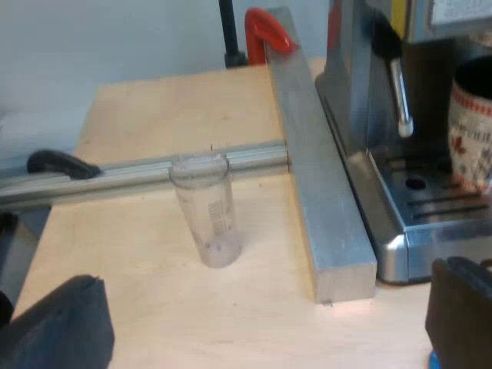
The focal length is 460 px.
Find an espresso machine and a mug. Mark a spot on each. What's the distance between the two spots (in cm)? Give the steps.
Espresso machine: at (354, 77), depth ≈ 43.4 cm
Mug: at (473, 127), depth ≈ 36.4 cm
Gap in the image plane ≈ 9.6 cm
Depth gap = 43.4 - 36.4 = 7.0 cm
Total distance = sqrt(gap in the image plane^2 + depth gap^2) = sqrt(9.6^2 + 7.0^2) = 11.9 cm
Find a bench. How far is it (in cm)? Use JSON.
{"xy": [154, 123], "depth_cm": 67.5}
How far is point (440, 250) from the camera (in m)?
0.388
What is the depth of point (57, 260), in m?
0.488
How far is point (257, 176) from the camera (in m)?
0.553
